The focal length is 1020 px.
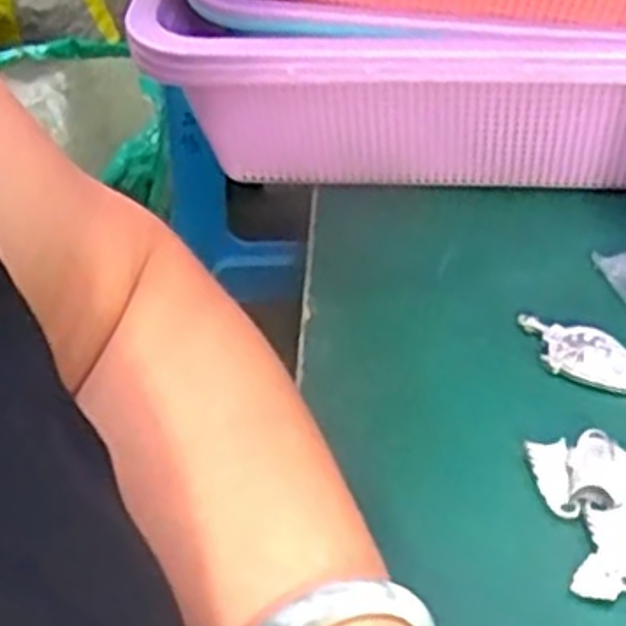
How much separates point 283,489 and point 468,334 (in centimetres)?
15.2

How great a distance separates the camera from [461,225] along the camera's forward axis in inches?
18.28

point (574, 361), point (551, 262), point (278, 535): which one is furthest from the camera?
point (551, 262)

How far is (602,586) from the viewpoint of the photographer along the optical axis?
31.8cm

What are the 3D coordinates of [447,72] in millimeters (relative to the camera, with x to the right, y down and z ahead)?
(54, -97, 408)

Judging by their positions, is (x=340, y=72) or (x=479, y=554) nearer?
(x=479, y=554)

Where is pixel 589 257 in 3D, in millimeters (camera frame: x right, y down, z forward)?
(120, -24, 438)

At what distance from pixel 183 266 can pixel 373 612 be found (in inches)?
5.00

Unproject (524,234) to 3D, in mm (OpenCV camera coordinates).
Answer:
(96, -35, 458)

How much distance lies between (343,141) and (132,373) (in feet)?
0.671

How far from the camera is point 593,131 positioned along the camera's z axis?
430mm

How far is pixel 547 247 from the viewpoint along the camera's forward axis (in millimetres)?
451

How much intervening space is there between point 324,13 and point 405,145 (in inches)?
2.75

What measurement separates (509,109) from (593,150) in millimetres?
47

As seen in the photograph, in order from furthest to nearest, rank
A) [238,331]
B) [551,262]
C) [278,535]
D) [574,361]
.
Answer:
[551,262] → [574,361] → [238,331] → [278,535]

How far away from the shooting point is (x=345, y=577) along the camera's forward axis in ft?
0.855

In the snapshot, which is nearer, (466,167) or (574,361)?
(574,361)

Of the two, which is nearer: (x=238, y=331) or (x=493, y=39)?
(x=238, y=331)

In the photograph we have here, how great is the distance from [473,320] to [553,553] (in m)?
0.111

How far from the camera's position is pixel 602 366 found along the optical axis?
38.8cm

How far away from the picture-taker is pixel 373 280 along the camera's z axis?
440 mm

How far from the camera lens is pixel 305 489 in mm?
282

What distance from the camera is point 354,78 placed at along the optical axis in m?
0.412
